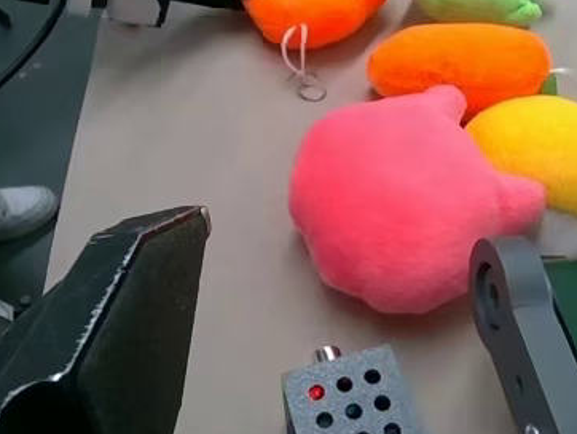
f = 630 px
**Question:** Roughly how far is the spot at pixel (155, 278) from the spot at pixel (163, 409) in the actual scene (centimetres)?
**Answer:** 1.7

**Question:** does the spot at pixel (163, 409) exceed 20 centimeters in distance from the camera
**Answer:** no

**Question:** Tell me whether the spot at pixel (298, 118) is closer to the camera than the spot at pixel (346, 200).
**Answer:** no

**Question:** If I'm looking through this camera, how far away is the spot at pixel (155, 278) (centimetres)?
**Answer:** 7.8

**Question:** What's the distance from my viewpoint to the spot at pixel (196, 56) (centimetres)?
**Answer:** 38.7

